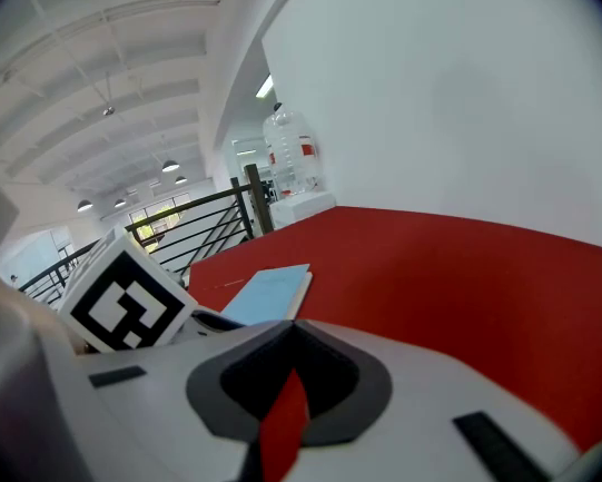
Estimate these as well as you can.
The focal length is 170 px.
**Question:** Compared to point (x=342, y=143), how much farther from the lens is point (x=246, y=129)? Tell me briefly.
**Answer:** 134.5 inches more distance.

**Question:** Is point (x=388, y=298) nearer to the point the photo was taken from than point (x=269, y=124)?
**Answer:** Yes.

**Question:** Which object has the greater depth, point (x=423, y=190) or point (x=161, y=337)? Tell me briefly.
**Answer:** Probably point (x=423, y=190).

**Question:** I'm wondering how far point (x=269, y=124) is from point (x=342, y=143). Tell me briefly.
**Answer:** Approximately 15.4 inches.

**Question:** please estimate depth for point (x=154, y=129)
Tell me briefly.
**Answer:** Maybe 129.7 inches.

